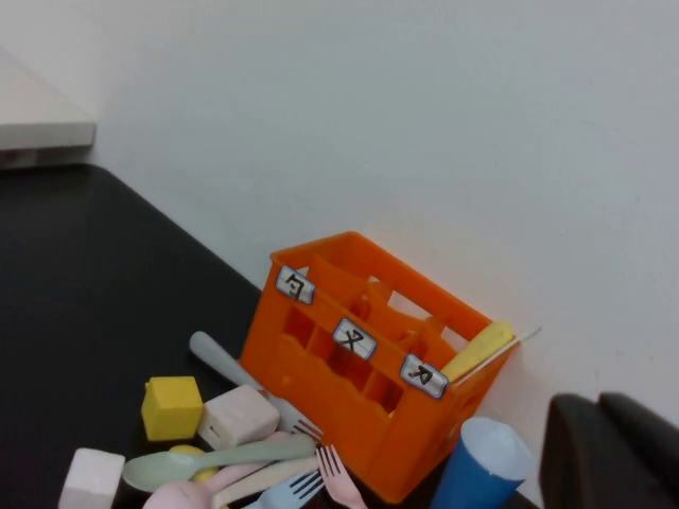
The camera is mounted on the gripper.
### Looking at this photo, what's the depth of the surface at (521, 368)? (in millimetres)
601

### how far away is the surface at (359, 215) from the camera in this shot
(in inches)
26

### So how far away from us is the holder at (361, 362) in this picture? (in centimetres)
56

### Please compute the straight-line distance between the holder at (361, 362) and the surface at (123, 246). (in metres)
0.31

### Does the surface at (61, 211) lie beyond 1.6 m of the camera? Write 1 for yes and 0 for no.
0

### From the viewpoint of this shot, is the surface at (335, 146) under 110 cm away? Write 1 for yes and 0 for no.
1

